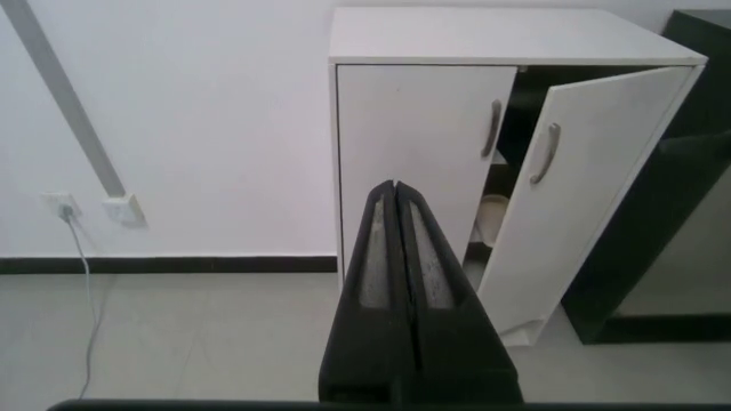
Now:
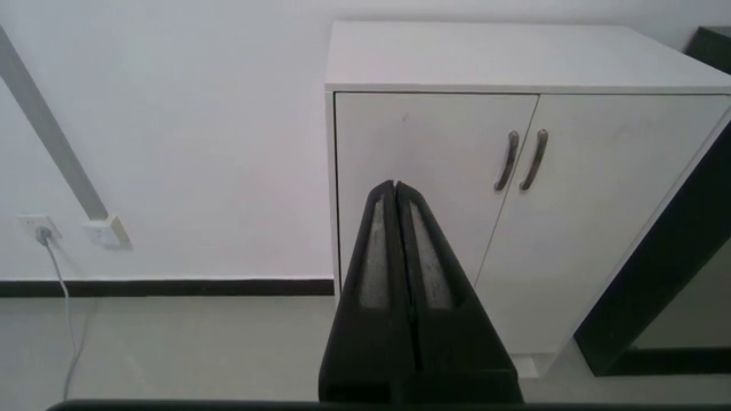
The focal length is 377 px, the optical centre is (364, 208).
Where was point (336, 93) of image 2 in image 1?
[338, 65]
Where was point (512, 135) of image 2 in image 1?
[495, 104]
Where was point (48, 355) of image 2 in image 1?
[71, 326]
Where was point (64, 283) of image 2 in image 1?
[85, 260]
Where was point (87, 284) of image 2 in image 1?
[106, 261]
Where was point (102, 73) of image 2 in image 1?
[124, 57]
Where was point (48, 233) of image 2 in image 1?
[70, 210]
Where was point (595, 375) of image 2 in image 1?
[583, 342]
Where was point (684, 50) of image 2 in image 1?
[659, 32]
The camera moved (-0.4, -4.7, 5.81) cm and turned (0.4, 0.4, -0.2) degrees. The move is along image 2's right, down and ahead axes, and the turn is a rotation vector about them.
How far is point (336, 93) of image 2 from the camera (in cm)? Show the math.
Same point in image 1: (338, 65)
Lens distortion: small
Corrected for the turn = (338, 65) rotated by (-0.4, -0.4, 0.2) degrees = (336, 68)
Shift in y = 68 − 93 = -25 px
Pixels from centre = 68 − 208 = -140 px
Depth = (focal length × move down − pixels from centre × move ahead) / shift = (377 × (-4.7) − (-140) × 5.81) / (-25) = (-1771.9 − (-813.4)) / (-25) = -958.5 / (-25) = 38.3 cm
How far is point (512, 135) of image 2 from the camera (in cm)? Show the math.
Same point in image 1: (495, 104)
Lens distortion: small
Corrected for the turn = (495, 104) rotated by (-0.4, -0.4, 0.2) degrees = (492, 108)
Shift in y = 108 − 135 = -27 px
Pixels from centre = 108 − 208 = -100 px
Depth = (focal length × move down − pixels from centre × move ahead) / shift = (377 × (-4.7) − (-100) × 5.81) / (-27) = (-1771.9 − (-581)) / (-27) = -1190.9 / (-27) = 44.1 cm
